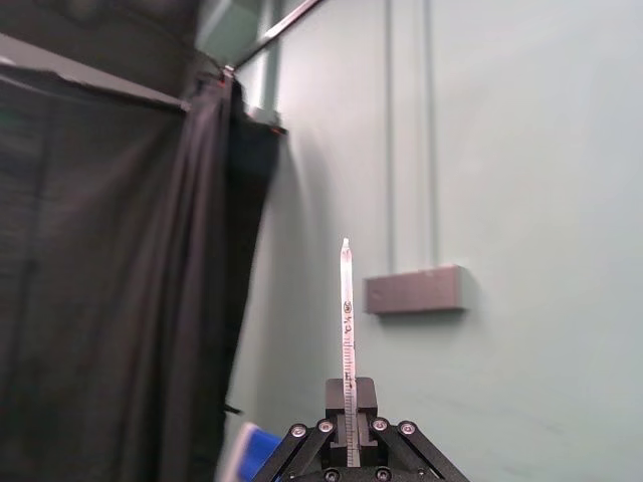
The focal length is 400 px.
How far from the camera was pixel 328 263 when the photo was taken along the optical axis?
1.178 meters

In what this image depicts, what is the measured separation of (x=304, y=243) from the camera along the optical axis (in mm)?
1291

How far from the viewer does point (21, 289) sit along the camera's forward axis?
3.543 feet

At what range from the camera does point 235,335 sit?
4.301ft

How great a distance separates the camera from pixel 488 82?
2.781ft

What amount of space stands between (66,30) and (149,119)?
74.54 inches

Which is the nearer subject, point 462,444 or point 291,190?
point 462,444

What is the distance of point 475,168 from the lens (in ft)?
2.754

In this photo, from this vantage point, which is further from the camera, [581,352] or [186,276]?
[186,276]

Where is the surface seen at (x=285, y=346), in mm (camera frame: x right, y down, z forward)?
(-127, 320, 1271)

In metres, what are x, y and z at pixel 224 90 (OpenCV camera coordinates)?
(-0.305, -0.475, 1.193)

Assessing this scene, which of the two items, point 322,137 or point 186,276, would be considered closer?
point 186,276

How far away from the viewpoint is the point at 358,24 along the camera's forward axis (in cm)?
127.5

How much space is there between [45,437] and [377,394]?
0.887 meters

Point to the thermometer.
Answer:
(347, 302)

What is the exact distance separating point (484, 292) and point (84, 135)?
4.042 feet

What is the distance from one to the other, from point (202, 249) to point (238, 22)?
141.8cm

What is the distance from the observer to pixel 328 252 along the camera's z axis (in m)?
1.186
